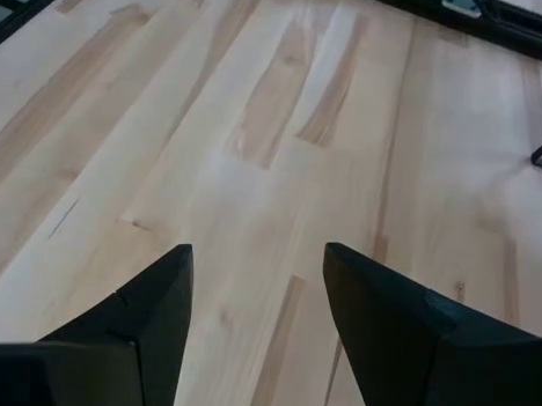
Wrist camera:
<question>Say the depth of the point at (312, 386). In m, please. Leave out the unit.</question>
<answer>0.240</answer>
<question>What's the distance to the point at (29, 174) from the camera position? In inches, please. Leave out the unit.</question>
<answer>10.4</answer>
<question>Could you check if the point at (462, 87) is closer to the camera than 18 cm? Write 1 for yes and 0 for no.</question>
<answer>0</answer>
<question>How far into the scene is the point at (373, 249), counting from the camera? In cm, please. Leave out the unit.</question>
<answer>30.5</answer>
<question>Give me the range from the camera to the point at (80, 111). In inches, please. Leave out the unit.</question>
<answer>12.0</answer>
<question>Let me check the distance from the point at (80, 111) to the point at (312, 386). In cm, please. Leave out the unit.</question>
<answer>27.7</answer>
